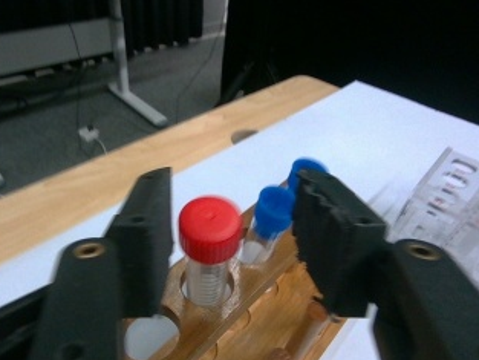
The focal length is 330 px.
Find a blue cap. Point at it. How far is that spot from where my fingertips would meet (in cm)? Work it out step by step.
Where the fingertips would meet: pixel (233, 203), depth ≈ 11.2 cm
Blue cap: pixel (274, 206), depth ≈ 12.8 cm
Forward = object depth − fingertip depth = 12.8 − 11.2 = 1.6 cm
Right of the fingertips ≈ 1.7 cm
Down from the fingertips ≈ 0.2 cm
Total distance = √(forward² + right² + down²) = √(1.6² + 1.7² + 0.2²) = 2.3 cm
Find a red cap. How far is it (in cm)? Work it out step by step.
Location: (208, 216)
Opposite edges: (210, 196), (210, 264)
Apparent size = 264 − 196 = 68 px
Real size ≈ 2.2 cm
Distance = focal length × real size ÷ apparent size = 330 × 2.2 ÷ 68 = 10.7 cm
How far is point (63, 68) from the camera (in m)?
1.91
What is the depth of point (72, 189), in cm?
33.5
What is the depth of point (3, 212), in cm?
30.5
